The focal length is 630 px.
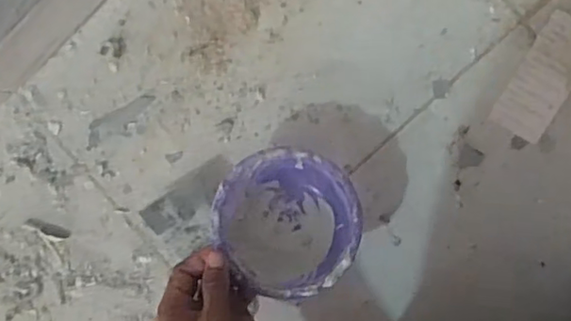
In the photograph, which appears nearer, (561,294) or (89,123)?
(561,294)

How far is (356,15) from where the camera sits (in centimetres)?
58.4

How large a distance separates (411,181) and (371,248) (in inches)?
2.90

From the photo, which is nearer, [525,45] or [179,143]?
[525,45]

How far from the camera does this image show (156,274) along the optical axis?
2.082ft

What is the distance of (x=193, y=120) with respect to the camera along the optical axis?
2.029 feet

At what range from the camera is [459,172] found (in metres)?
0.577

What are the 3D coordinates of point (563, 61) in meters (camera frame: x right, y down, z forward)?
(0.249, -0.089, 0.557)

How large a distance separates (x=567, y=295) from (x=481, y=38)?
0.807 feet

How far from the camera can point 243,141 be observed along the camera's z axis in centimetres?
60.9

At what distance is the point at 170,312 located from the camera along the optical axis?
20.79 inches

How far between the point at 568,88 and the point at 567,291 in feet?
0.601

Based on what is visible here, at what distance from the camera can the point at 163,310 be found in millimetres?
534

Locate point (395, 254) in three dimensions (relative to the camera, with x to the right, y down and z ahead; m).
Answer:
(0.104, 0.089, 0.591)

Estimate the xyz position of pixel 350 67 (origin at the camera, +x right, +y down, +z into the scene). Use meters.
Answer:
(0.061, -0.087, 0.588)

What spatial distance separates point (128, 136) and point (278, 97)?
153 mm

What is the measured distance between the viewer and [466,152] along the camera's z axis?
574mm

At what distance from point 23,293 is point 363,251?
35.1 cm

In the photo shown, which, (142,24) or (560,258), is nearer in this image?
(560,258)

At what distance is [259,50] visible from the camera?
1.971ft

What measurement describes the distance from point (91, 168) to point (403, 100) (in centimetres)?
31.2
